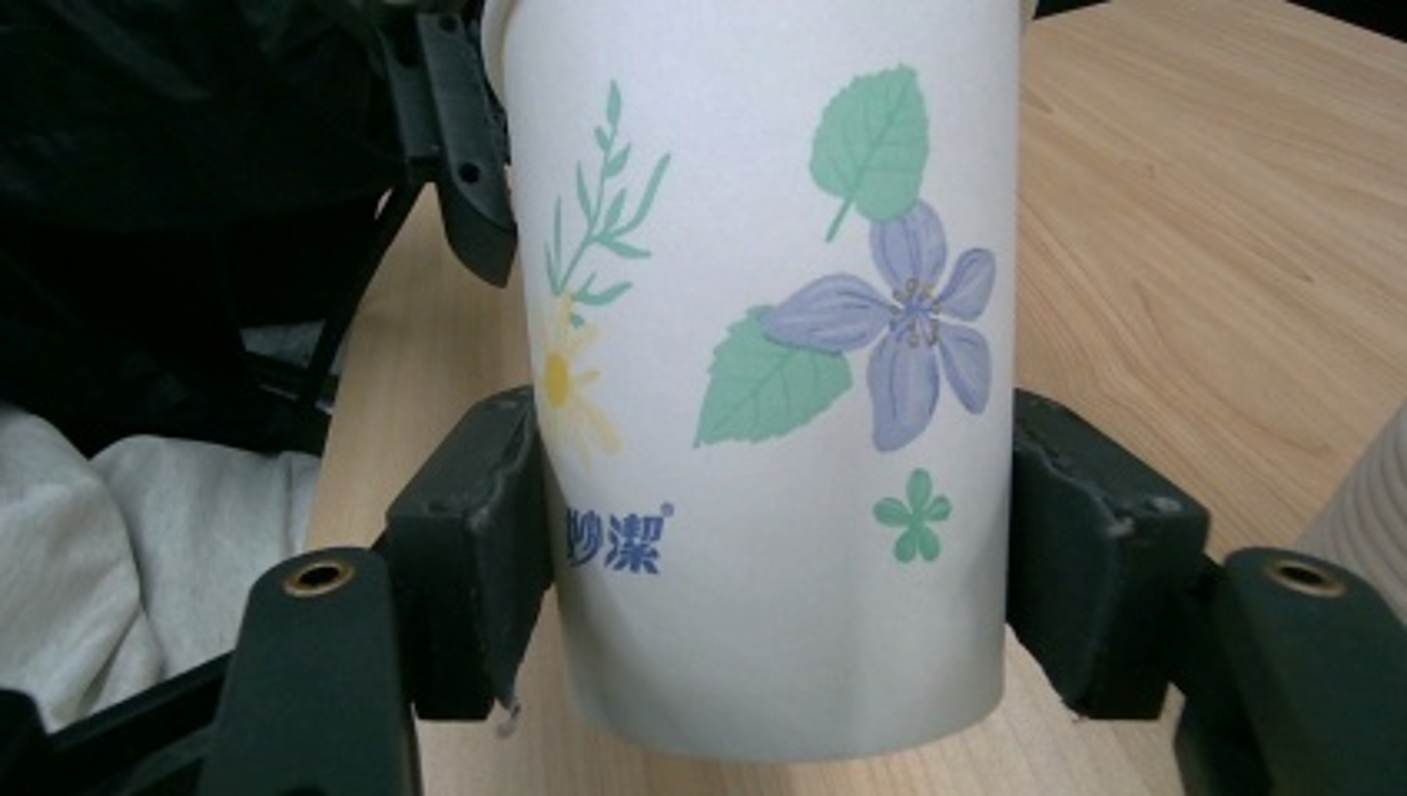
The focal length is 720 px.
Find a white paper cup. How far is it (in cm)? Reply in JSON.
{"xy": [764, 144], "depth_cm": 6.6}
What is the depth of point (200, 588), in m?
0.273
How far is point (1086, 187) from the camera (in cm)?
35.3
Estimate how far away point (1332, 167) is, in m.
0.334
